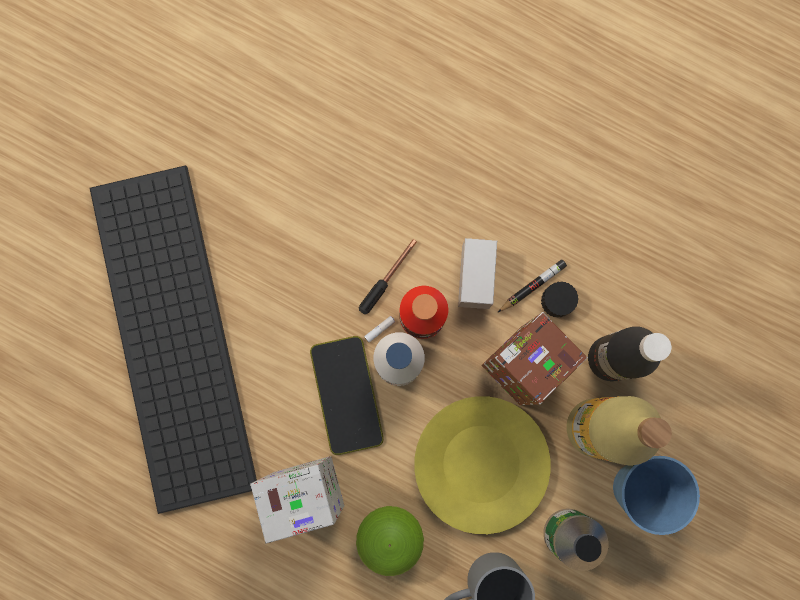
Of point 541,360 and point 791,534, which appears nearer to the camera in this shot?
point 541,360

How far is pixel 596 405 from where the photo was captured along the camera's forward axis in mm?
1139

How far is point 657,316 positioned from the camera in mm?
1287

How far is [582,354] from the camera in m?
1.093

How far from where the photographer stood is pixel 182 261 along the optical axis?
127.7 cm

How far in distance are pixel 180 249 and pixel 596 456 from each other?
0.588m

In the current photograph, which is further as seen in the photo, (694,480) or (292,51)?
(292,51)

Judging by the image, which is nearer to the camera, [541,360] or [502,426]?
[541,360]

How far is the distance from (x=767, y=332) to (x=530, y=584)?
46.2 cm

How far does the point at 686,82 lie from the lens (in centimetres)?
132.3

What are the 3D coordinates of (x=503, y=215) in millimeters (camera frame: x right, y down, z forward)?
(137, -112, 1302)

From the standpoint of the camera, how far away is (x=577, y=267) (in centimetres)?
129.4

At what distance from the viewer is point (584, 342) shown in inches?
50.51

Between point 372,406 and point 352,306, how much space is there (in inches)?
5.25

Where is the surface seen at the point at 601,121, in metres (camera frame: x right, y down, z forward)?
(0.270, -0.239, 1.316)

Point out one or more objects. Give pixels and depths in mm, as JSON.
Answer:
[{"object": "cup", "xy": [658, 494], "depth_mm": 1257}, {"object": "plate", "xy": [482, 465], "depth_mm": 1261}]

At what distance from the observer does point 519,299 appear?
4.194 feet

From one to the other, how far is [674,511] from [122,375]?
0.718 metres
